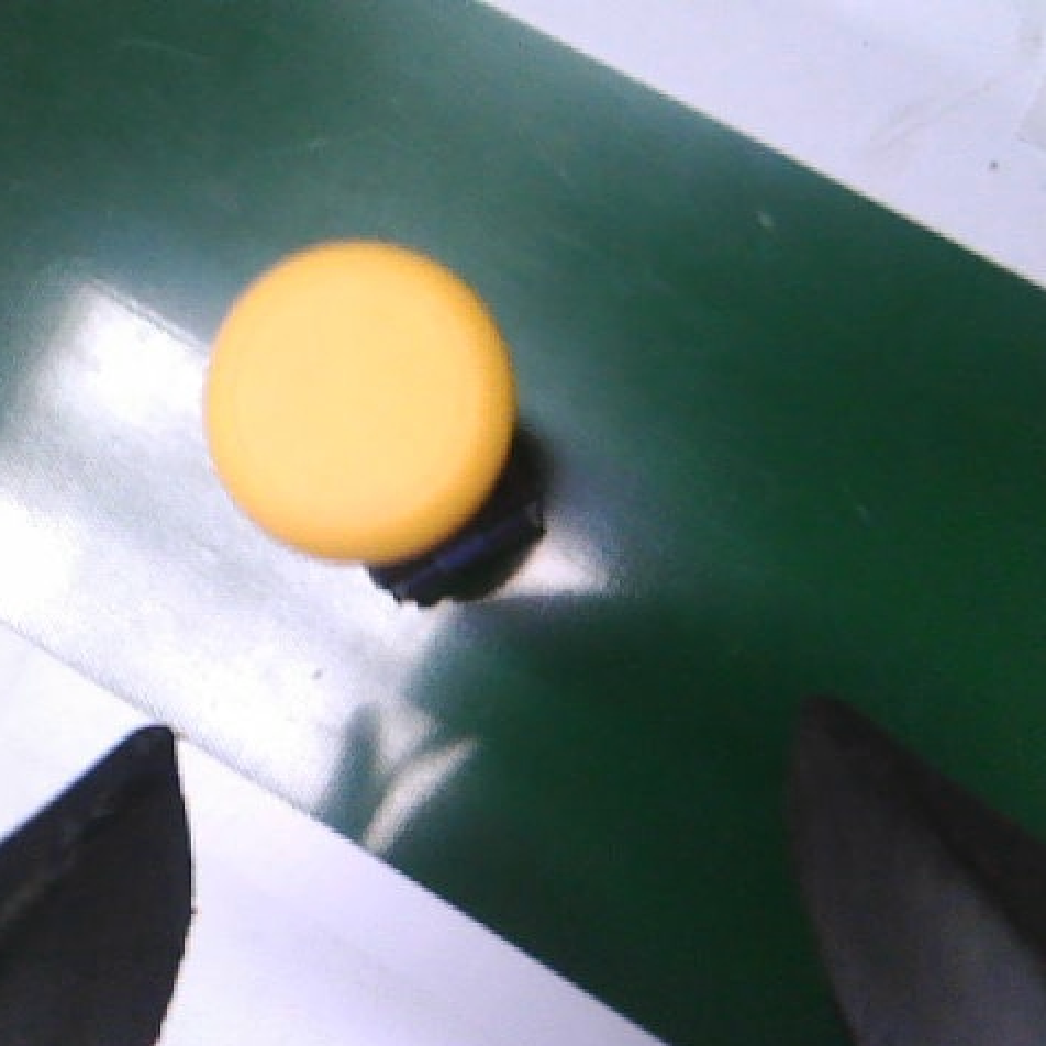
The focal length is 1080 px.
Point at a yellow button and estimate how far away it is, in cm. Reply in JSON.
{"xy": [359, 385], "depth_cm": 11.6}
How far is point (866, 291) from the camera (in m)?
0.199
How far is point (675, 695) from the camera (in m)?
0.194
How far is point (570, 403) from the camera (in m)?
0.201
